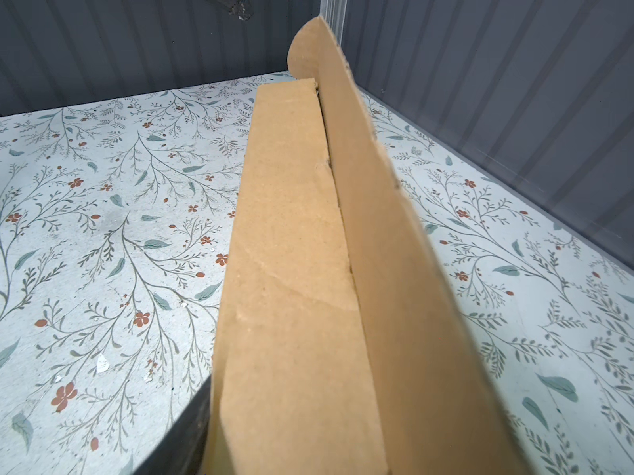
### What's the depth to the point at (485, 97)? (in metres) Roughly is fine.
Approximately 0.47 m

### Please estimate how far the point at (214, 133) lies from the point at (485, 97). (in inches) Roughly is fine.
Approximately 18 in

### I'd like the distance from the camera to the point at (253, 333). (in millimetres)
Approximately 82 mm

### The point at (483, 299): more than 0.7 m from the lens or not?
No

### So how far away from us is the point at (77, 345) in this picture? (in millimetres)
Approximately 229 mm

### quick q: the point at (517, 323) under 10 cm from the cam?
No

